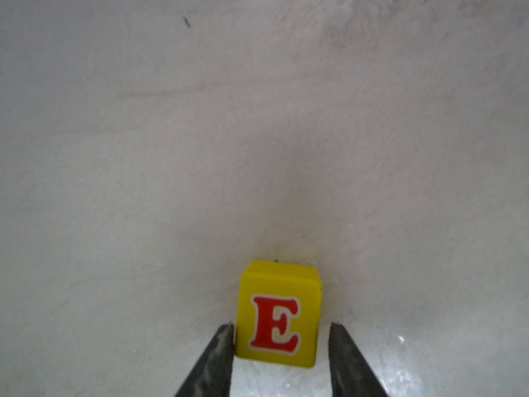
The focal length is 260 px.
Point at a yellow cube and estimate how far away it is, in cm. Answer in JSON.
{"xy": [279, 289], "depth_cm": 9.2}
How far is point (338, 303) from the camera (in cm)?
11.0
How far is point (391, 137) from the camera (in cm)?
10.9
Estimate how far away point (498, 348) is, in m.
0.106
